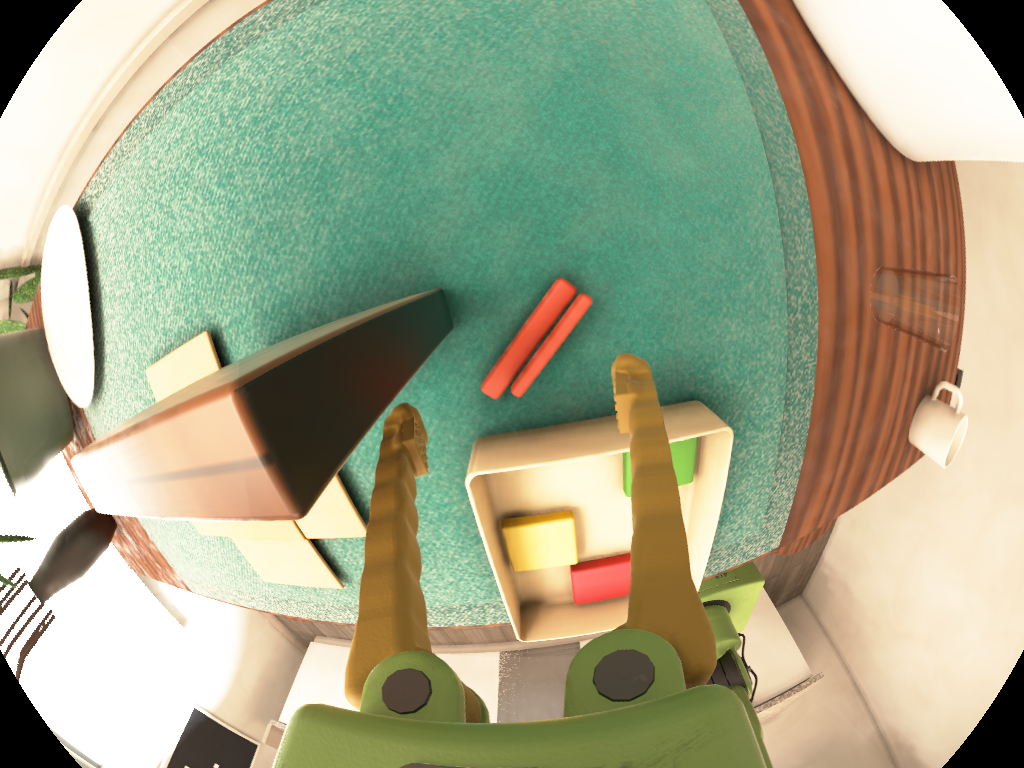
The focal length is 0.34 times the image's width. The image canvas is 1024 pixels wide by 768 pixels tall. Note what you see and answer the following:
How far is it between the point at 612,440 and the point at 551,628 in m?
0.225

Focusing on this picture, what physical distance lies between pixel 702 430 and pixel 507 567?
20.8 cm

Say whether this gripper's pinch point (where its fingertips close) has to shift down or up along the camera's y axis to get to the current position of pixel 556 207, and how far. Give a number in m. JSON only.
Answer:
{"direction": "up", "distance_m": 0.119}

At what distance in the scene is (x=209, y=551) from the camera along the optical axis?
33.2 cm

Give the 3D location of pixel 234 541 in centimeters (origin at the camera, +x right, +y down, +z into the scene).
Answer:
(-33.7, 19.1, 29.7)

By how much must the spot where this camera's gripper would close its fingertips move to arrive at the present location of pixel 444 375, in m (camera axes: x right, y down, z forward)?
(-0.049, -0.014, 0.064)

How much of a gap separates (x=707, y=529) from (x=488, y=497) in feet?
0.604

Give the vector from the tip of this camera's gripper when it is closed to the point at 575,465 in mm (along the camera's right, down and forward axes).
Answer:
(46, 54, 85)

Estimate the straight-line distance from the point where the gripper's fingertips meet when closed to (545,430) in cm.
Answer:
7.4

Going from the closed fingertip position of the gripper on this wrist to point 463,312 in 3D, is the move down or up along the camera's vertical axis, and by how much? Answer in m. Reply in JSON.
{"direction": "up", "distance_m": 0.055}

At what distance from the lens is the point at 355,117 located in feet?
0.567

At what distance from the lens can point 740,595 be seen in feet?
1.895

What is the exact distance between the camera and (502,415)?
24.7 centimetres

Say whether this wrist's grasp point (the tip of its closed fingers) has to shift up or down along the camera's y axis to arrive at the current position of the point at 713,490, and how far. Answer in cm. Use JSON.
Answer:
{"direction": "down", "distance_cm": 7.3}

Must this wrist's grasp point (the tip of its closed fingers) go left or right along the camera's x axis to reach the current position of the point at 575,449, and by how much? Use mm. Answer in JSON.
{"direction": "right", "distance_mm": 37}

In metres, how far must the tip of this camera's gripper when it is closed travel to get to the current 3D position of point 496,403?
0.072

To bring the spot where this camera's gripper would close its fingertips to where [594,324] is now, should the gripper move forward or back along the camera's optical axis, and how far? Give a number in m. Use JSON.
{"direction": "forward", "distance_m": 0.051}

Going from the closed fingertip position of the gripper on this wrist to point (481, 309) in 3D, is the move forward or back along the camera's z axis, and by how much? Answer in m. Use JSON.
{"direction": "forward", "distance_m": 0.048}

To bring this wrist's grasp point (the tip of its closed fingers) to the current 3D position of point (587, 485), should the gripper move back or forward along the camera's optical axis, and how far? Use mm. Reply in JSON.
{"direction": "forward", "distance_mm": 92}

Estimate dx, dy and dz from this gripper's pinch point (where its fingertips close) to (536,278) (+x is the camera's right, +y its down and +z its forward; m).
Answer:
(0.013, -0.076, 0.041)
